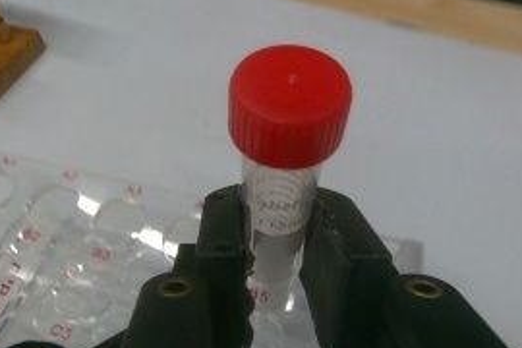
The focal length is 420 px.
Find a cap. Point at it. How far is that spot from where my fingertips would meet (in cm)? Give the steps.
Where the fingertips would meet: at (266, 225), depth ≈ 11.2 cm
Cap: at (289, 91), depth ≈ 6.0 cm
Forward = object depth - fingertip depth = 6.0 - 11.2 = -5.2 cm
Right of the fingertips ≈ -0.1 cm
Down from the fingertips ≈ -2.2 cm
Distance = sqrt(forward^2 + right^2 + down^2) = sqrt((-5.2)^2 + (-0.1)^2 + (-2.2)^2) = 5.6 cm
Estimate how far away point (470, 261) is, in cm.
19.3
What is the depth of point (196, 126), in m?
0.250
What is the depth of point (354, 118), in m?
0.249
